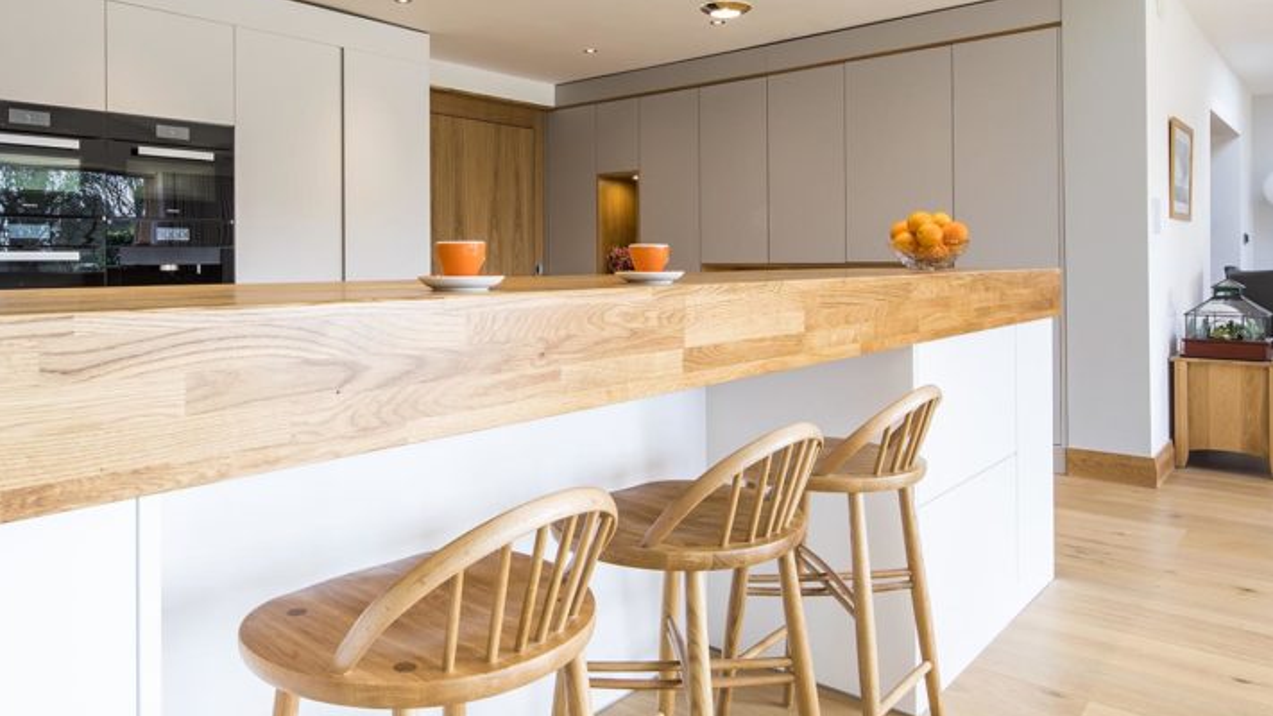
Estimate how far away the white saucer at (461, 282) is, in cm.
134.4
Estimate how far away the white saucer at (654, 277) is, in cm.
167.0
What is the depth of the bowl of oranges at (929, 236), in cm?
283.0
